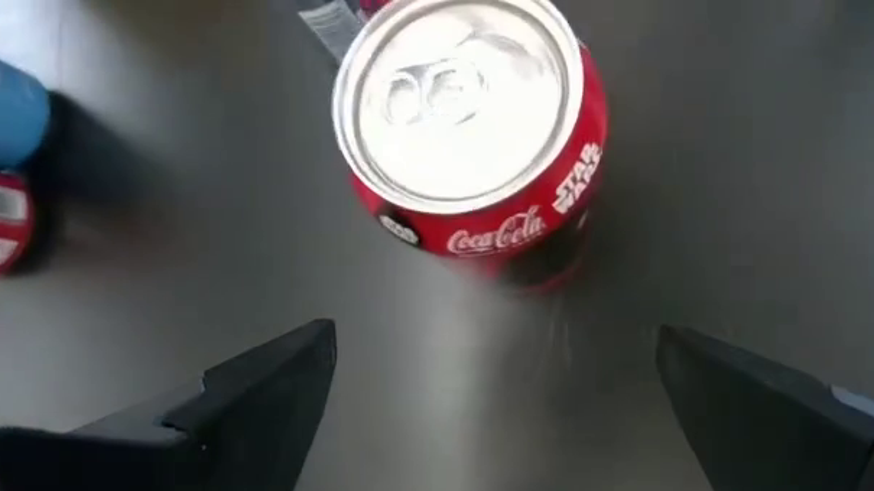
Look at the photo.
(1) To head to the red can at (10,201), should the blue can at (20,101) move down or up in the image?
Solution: Down
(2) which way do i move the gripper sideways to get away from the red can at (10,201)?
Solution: Right
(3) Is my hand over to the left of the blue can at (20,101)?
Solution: No
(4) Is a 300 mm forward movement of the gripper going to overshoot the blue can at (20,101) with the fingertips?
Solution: Yes
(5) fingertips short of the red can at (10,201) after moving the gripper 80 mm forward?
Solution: Yes
